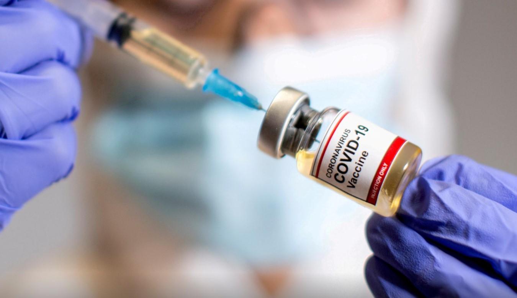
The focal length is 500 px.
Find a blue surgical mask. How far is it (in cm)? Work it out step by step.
Location: (228, 156)
Endpoints: (149, 208), (395, 63)
Apparent size = sqrt((395 - 149)**2 + (208 - 63)**2) = 286 px
True size ~ 13.7 cm
Depth = focal length * true size / apparent size = 500 * 13.7 / 286 = 24.0 cm
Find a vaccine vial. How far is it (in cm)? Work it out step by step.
Location: (340, 150)
Endpoints: (265, 113), (407, 185)
Apparent size = sqrt((407 - 265)**2 + (185 - 113)**2) = 159 px
True size ~ 4.6 cm
Depth = focal length * true size / apparent size = 500 * 4.6 / 159 = 14.5 cm
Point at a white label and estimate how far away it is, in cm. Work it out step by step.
Location: (355, 155)
Endpoints: (352, 195), (359, 116)
Apparent size = sqrt((359 - 352)**2 + (195 - 116)**2) = 79 px
True size ~ 2.3 cm
Depth = focal length * true size / apparent size = 500 * 2.3 / 79 = 14.6 cm
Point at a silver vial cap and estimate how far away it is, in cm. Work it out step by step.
Location: (280, 120)
Endpoints: (264, 152), (294, 88)
Apparent size = sqrt((294 - 264)**2 + (152 - 88)**2) = 71 px
True size ~ 2.1 cm
Depth = focal length * true size / apparent size = 500 * 2.1 / 71 = 14.8 cm
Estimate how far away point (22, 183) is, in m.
0.171
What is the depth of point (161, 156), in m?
0.241
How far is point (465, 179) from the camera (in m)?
0.167
